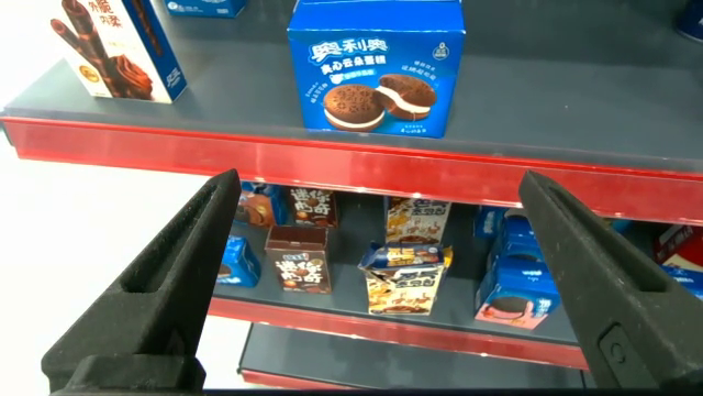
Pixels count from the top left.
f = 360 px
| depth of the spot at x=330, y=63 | 23 cm |
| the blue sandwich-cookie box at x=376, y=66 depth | 23 cm |
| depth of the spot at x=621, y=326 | 8 cm |
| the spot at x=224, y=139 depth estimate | 28 cm |
